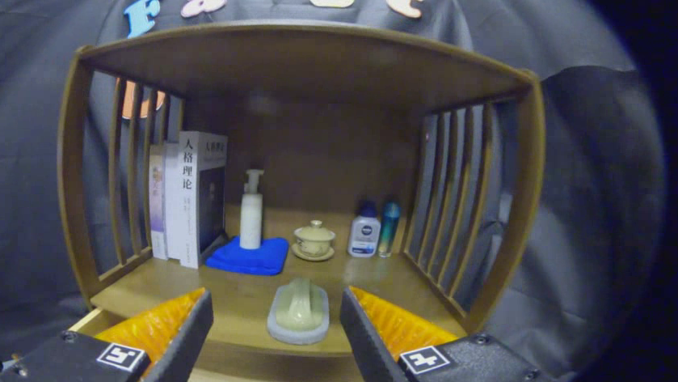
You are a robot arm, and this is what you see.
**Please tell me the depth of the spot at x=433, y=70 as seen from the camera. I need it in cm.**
26.7 cm.

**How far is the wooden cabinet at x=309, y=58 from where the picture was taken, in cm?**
27.2 cm.

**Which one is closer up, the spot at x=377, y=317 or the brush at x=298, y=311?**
The spot at x=377, y=317.

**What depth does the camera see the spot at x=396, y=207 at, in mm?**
551 mm.

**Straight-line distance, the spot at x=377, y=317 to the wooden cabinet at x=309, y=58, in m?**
0.301 m.

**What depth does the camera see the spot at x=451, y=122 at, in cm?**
41.7 cm.

